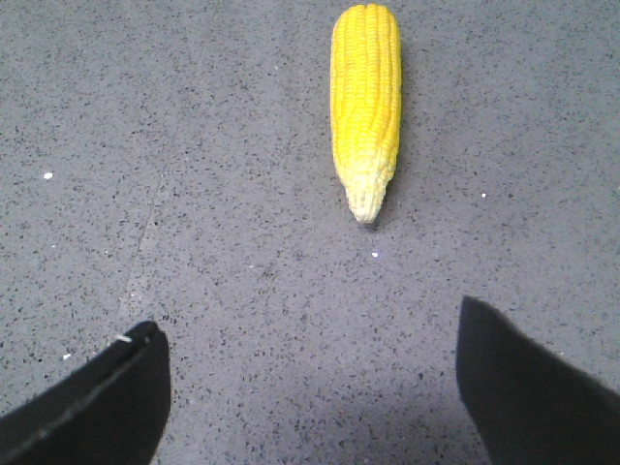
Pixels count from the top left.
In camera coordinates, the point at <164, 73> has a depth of 0.388 m.
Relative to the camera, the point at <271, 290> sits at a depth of 0.286 m.
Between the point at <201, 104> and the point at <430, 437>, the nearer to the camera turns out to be the point at <430, 437>.
